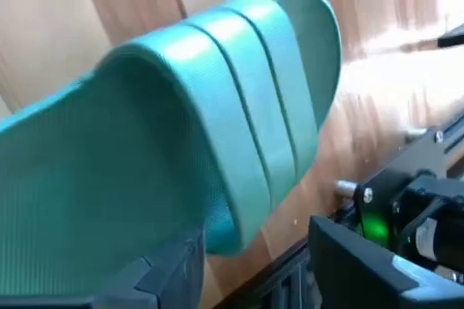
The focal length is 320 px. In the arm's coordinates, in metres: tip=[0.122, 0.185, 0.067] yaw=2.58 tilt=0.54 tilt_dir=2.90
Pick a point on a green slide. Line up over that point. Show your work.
Green slide: at (209, 137)
Where the gripper would land: (231, 212)
Offset right in the image ≈ -0.011 m
Offset up in the image ≈ 0.031 m
Image right, in the arm's axes = (cos(yaw), sin(yaw)) = (cos(2.58), sin(2.58)) = (-0.846, 0.533)
Image up, in the arm's axes = (-sin(yaw), cos(yaw)) = (-0.533, -0.846)
Move = offset right × image right + offset up × image up = -0.011 × (-0.846, 0.533) + 0.031 × (-0.533, -0.846) = (-0.007, -0.032) m
New position = tip + move = (0.122, 0.185) + (-0.007, -0.032) = (0.115, 0.153) m
Length of the move = √((-0.007)² + (-0.032)²) = 0.033 m
Lined up before the move (within 0.02 m)? 0.033 ≥ 0.02, so no
